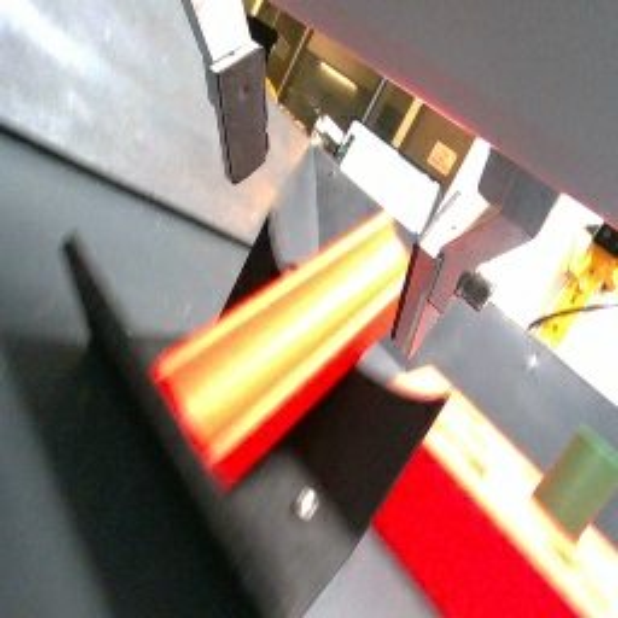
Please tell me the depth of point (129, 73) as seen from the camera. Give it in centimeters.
34.7 centimeters
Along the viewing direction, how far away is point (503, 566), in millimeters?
179 millimeters
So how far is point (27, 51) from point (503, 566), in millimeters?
385 millimeters
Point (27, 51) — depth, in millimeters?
269 millimeters
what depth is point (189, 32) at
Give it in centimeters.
43.5 centimeters
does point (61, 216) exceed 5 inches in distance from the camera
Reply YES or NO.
YES
